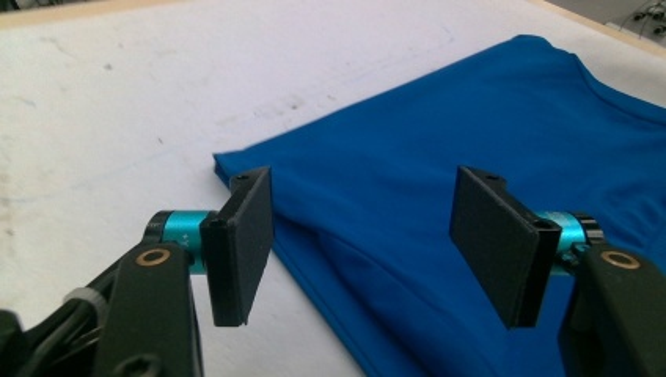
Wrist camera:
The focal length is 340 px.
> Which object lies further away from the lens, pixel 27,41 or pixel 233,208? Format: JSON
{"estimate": "pixel 27,41"}
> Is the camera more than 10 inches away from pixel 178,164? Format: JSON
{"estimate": false}
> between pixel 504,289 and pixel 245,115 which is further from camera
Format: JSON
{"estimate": "pixel 245,115"}
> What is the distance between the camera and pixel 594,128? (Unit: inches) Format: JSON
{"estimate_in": 11.0}
